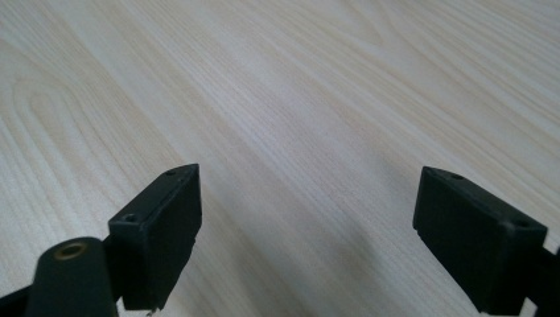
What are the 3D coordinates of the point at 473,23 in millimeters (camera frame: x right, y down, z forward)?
(126, -88, 185)

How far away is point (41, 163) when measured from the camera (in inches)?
5.12

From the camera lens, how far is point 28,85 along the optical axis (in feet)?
0.48

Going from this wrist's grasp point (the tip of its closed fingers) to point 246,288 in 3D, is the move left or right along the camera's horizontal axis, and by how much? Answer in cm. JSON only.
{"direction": "left", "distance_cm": 2.2}

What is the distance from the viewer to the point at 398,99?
0.16 metres

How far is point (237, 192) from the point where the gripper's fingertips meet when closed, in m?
0.04

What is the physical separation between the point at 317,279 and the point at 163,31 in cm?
15.7

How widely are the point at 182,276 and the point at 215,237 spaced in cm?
2.0

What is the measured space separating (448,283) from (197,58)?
0.16 metres

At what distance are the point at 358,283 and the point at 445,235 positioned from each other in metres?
0.05

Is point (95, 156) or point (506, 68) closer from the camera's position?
point (95, 156)

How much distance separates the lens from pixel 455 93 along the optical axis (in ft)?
0.53

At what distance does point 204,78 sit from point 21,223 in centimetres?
10.3

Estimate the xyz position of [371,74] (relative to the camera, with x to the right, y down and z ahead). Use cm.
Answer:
(5.2, -4.8, 16.3)

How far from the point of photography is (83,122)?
140 millimetres

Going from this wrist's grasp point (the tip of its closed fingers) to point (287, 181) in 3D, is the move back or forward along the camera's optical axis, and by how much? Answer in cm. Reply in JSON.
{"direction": "forward", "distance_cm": 2.2}

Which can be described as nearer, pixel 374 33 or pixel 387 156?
pixel 387 156

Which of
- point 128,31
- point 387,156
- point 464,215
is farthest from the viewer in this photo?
point 128,31

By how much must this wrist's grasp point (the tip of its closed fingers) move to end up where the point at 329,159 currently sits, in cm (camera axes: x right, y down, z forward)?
(1.6, -0.6, 2.8)

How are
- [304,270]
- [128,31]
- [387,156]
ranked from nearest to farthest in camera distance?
[304,270]
[387,156]
[128,31]

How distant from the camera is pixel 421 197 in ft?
0.30

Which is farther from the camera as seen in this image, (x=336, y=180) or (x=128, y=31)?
(x=128, y=31)

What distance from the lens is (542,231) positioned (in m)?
0.06

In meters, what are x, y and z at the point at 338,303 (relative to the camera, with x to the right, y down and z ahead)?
(0.024, 0.058, 0.115)

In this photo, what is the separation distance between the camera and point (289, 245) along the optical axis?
0.12 meters

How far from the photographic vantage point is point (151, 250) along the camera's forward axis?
6.4 cm

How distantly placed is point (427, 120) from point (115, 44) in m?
0.18
